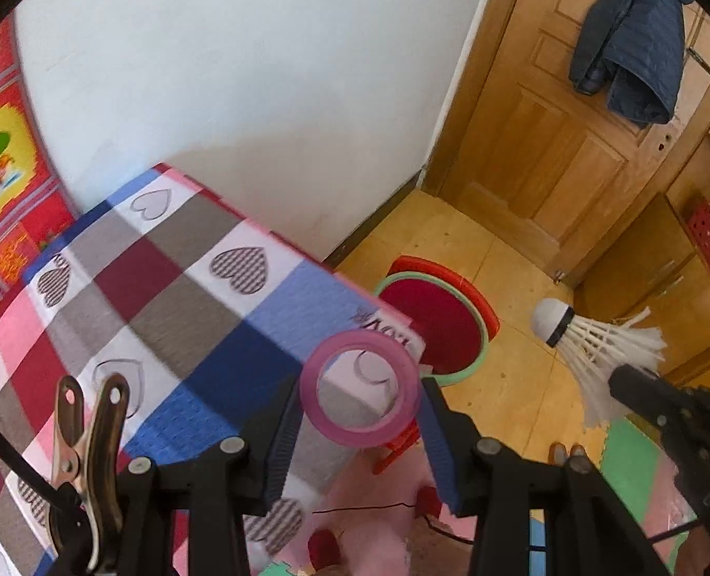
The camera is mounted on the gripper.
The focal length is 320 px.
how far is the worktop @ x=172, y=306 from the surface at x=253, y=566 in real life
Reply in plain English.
21.7cm
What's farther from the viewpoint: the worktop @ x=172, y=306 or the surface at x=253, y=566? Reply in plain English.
Probably the worktop @ x=172, y=306.
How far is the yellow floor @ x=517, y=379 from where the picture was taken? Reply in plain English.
Close to 111.7cm.
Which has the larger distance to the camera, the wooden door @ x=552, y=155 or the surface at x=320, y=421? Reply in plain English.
The wooden door @ x=552, y=155 sits farther back.
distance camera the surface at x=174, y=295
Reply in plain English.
Approximately 24.9cm.
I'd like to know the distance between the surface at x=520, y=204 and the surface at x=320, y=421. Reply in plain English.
My estimate is 157.5cm.
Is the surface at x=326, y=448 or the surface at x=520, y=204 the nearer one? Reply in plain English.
The surface at x=326, y=448.
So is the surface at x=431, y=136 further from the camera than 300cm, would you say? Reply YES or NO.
NO
